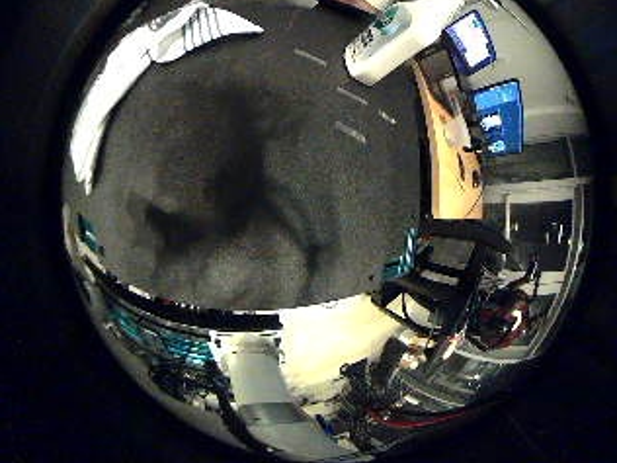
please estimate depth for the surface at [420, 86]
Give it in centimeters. Around 24 cm.
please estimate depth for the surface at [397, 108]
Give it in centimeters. Around 18 cm.
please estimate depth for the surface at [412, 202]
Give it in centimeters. Around 22 cm.
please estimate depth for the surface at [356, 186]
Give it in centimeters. Around 17 cm.
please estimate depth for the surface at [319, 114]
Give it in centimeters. Around 13 cm.
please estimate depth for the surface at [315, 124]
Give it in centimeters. Around 13 cm.
